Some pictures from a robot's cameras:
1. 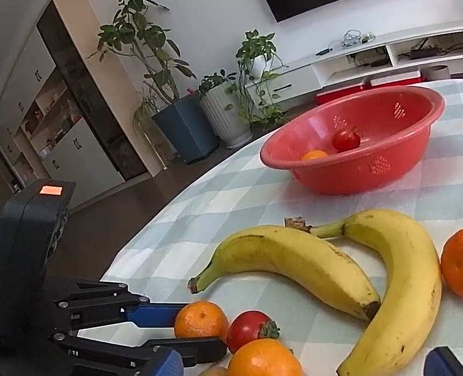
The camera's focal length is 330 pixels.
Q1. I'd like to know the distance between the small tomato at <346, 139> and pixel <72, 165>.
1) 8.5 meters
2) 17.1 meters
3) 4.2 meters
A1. 3) 4.2 meters

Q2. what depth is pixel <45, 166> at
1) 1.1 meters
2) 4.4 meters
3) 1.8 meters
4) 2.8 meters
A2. 2) 4.4 meters

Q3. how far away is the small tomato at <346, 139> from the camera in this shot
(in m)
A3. 0.4 meters

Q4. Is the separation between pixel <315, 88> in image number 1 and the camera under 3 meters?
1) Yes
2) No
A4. 1) Yes

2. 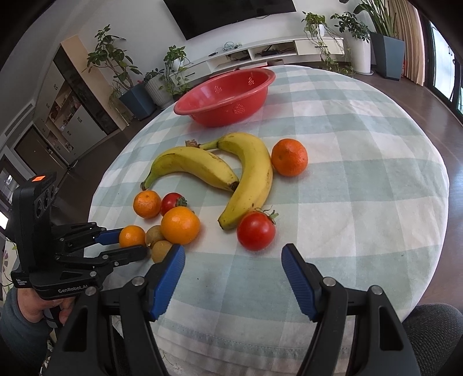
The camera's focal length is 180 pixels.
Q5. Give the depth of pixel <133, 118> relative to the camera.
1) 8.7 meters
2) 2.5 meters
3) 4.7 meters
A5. 2) 2.5 meters

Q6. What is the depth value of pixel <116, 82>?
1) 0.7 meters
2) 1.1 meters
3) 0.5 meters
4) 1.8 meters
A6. 4) 1.8 meters

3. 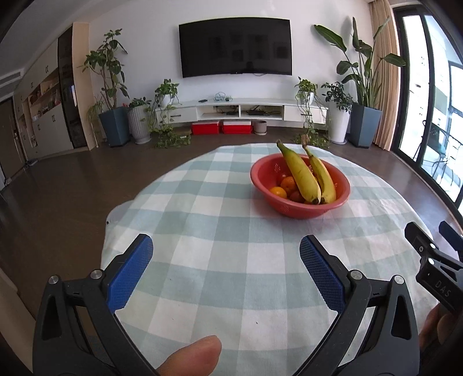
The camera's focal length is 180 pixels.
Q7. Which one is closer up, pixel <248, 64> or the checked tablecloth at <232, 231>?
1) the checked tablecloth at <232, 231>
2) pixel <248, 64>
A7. 1) the checked tablecloth at <232, 231>

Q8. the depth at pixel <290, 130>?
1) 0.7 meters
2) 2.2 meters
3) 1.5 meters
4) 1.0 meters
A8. 2) 2.2 meters

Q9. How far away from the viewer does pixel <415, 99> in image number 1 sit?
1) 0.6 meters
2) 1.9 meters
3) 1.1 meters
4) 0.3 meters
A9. 4) 0.3 meters

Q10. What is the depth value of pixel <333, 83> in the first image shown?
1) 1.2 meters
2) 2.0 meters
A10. 2) 2.0 meters

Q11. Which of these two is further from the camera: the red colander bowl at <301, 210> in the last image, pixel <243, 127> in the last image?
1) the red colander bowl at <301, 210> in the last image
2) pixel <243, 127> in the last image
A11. 2) pixel <243, 127> in the last image

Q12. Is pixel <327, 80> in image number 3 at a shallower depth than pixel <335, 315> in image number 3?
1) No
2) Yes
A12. 1) No

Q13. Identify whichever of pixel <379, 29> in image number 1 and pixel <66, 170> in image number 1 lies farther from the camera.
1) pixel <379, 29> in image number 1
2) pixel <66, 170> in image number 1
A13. 2) pixel <66, 170> in image number 1

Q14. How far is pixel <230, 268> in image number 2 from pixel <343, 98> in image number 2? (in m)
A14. 0.3 meters

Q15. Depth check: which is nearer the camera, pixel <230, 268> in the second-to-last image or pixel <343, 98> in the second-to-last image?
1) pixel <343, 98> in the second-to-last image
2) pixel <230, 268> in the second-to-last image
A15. 2) pixel <230, 268> in the second-to-last image

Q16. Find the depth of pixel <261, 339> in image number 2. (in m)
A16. 0.1 meters

